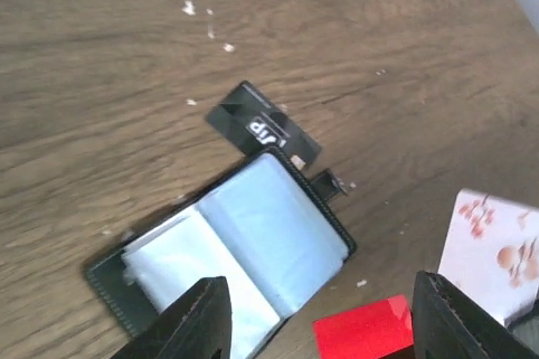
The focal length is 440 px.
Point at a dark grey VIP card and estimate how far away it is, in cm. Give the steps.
Location: (246, 117)
Edge pixels: (224, 98), (302, 167)
Span in pixels = sqrt((302 - 224)^2 + (167 - 98)^2) = 104 px
True span: about 8.1 cm
Depth = focal length * true span / span in pixels = 440 * 8.1 / 104 = 34.3 cm
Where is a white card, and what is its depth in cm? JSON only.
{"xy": [498, 237], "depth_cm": 23.9}
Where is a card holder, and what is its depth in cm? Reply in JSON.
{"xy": [122, 294], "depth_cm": 24.9}
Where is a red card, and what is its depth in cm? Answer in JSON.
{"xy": [366, 347], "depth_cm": 31.2}
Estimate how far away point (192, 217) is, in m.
0.28
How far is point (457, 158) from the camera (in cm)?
44.2
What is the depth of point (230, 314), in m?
0.10
